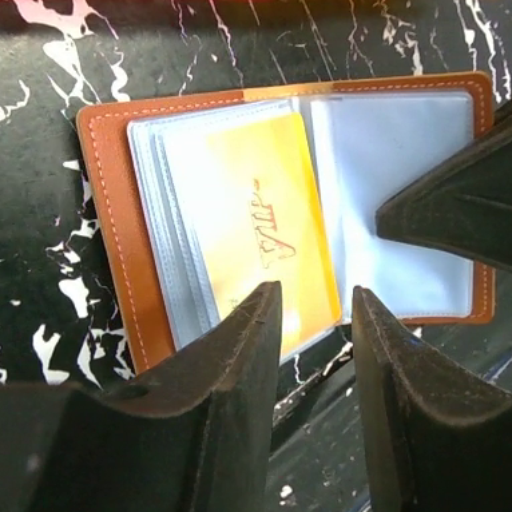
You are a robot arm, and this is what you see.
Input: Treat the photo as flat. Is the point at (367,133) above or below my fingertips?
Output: above
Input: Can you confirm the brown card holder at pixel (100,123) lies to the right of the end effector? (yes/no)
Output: no
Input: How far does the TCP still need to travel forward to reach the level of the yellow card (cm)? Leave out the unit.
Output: 4.4
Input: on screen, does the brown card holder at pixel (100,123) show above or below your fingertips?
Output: above
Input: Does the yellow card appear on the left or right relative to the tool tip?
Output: left
